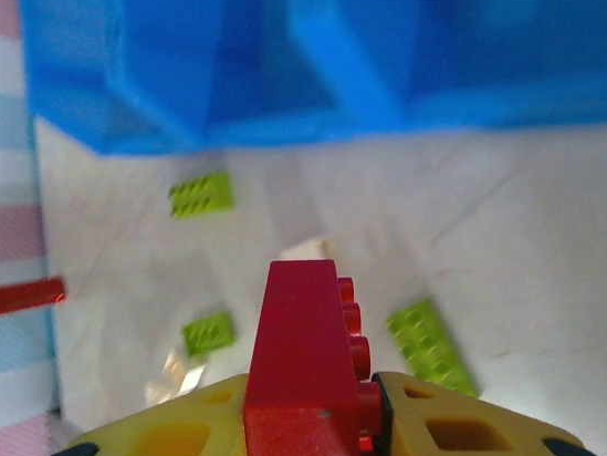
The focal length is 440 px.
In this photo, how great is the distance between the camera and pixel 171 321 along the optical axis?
17.72 inches

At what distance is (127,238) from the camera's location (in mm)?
497

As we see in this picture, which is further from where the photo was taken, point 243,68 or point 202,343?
point 202,343

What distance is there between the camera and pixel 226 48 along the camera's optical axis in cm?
31.0

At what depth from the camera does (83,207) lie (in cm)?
56.6

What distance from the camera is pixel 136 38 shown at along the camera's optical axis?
10.20 inches

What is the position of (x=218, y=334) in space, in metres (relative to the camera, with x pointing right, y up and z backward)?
(-0.075, -0.094, -0.384)

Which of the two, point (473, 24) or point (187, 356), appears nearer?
point (473, 24)

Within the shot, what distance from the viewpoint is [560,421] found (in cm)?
22.0

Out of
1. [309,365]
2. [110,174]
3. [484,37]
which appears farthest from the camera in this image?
[110,174]

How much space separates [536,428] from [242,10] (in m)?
0.327

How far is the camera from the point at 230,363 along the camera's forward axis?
1.291 ft

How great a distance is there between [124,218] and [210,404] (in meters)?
0.464

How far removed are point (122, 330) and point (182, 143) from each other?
1.025 ft

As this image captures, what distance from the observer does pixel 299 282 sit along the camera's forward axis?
0.373 feet

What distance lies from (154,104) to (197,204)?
0.374 ft

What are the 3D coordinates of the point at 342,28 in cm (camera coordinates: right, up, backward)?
(1.5, 7.7, -16.7)

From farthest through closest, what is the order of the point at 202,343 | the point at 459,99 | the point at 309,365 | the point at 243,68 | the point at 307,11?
1. the point at 202,343
2. the point at 243,68
3. the point at 459,99
4. the point at 307,11
5. the point at 309,365

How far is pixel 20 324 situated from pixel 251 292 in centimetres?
54.2

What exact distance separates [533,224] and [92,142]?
35.7 centimetres

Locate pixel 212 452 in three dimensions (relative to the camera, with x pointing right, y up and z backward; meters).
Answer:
(-0.013, -0.032, -0.061)

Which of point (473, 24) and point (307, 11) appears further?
point (473, 24)

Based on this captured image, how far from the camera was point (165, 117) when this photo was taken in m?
0.279
